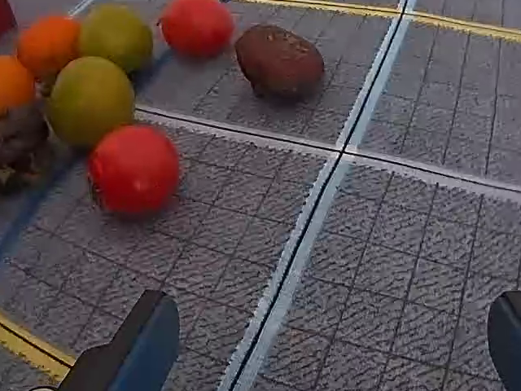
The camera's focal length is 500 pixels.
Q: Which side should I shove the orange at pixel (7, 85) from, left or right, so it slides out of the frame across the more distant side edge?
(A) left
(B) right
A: (A)
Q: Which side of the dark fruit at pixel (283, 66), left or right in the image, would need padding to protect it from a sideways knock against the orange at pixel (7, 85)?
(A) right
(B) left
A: (B)
